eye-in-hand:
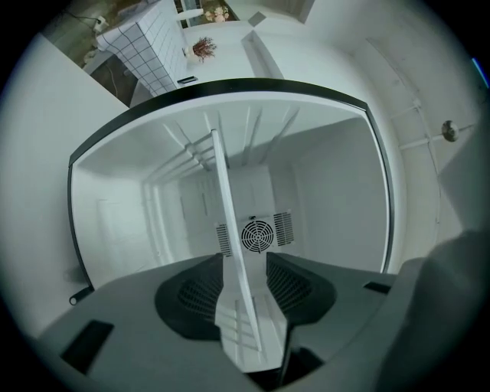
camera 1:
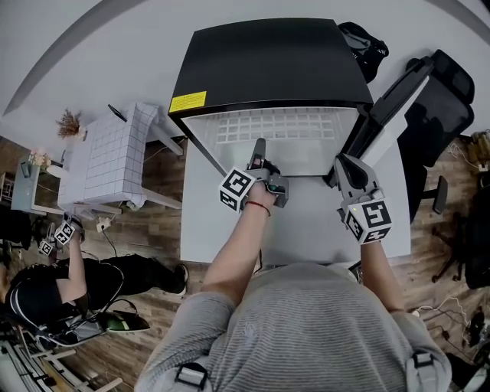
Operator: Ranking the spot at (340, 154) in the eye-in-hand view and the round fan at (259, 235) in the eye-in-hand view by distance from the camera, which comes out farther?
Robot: the round fan at (259, 235) in the eye-in-hand view
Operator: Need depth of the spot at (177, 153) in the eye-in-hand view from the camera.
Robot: 14.6 centimeters
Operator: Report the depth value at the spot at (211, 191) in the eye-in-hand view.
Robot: 28.4 centimeters
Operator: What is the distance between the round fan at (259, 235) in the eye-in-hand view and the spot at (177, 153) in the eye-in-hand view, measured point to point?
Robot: 25.0 centimeters
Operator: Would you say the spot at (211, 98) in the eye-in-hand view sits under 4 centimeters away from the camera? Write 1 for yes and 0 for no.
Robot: 0
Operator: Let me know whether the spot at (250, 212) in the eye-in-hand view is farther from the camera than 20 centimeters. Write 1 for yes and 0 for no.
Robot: 1
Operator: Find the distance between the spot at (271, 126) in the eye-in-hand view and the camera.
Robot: 12.5 centimeters
